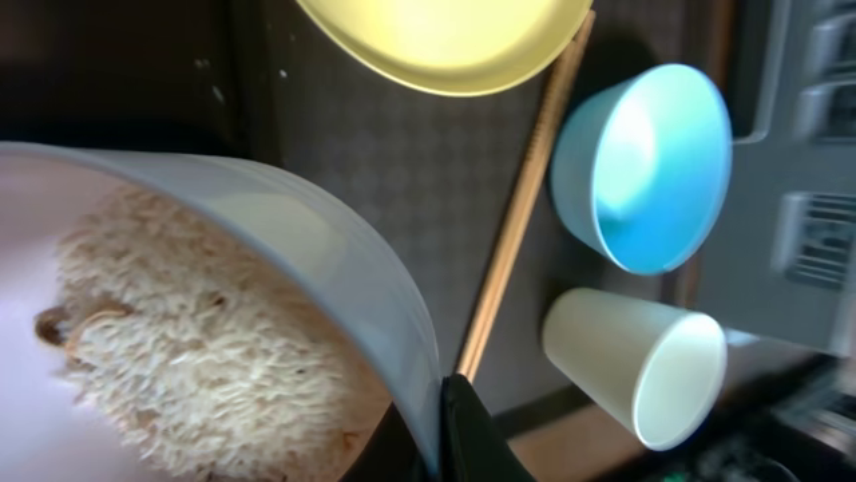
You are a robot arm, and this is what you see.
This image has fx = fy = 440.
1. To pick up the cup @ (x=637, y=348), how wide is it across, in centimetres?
approximately 6.8 centimetres
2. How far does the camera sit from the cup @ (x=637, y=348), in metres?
approximately 0.223 metres
